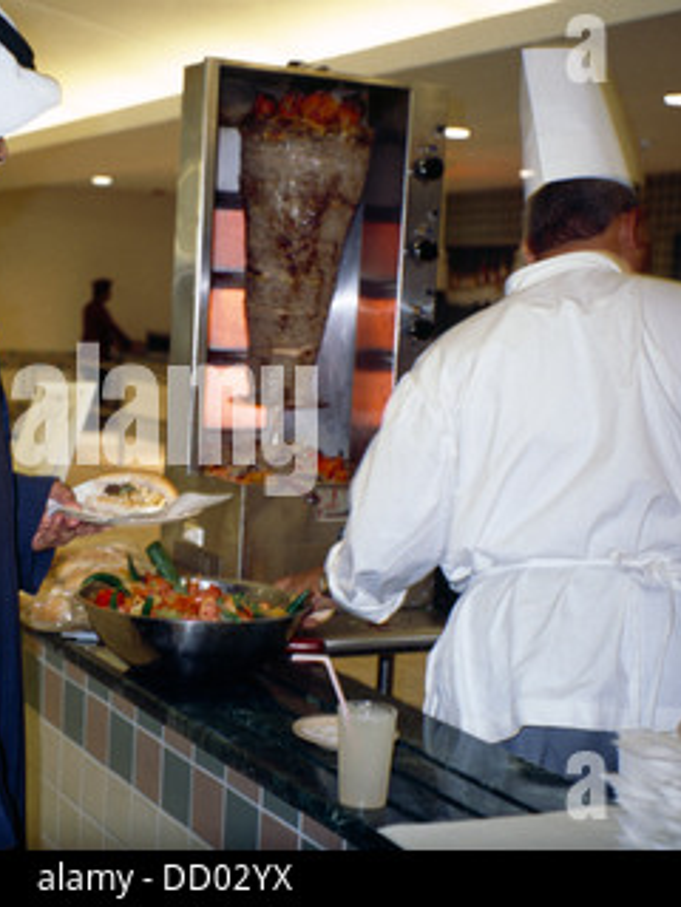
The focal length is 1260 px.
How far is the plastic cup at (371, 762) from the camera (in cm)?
173.2
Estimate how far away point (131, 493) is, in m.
2.637
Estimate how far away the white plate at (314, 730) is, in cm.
202.7
